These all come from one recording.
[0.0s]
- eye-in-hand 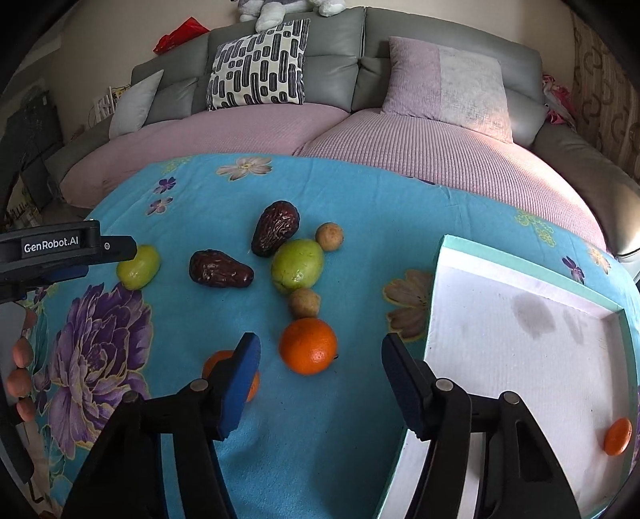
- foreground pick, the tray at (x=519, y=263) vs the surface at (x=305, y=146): the tray at (x=519, y=263)
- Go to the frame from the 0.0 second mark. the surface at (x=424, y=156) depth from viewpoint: 14.2 inches
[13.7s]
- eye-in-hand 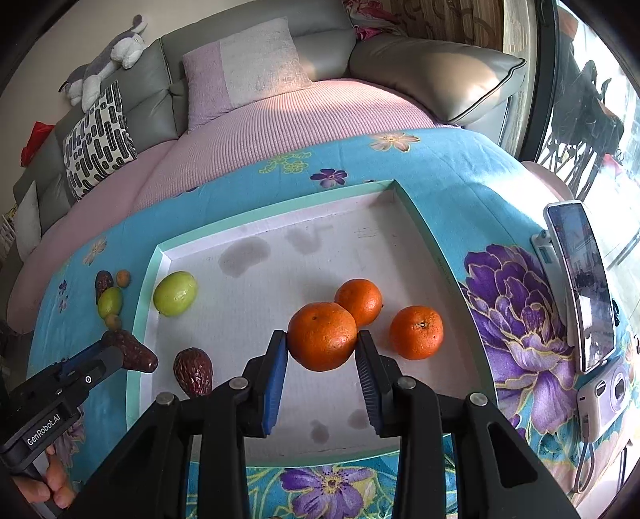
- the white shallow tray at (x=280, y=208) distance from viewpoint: 9.8 inches
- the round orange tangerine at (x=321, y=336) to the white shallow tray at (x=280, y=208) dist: 7.0 inches
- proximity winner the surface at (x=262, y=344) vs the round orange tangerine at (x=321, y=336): the round orange tangerine at (x=321, y=336)
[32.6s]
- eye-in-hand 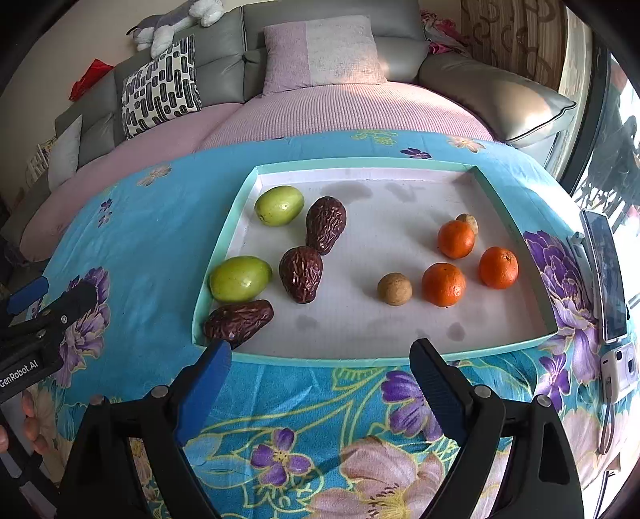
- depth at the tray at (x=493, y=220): 8.9 inches
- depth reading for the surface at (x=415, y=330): 6.9 inches
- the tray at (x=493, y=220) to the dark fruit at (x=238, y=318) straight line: 11.1 inches
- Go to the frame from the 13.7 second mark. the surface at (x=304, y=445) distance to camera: 5.8 inches
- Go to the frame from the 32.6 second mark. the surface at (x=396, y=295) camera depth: 7.0 inches
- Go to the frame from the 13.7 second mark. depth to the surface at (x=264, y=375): 3.2 inches
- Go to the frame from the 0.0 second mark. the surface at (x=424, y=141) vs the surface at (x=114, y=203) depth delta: 3.9 inches
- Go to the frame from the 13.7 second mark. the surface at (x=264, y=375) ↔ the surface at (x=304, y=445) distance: 4.4 inches
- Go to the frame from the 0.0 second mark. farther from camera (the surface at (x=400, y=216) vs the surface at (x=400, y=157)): the surface at (x=400, y=157)
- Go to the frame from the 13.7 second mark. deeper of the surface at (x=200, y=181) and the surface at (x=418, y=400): the surface at (x=200, y=181)
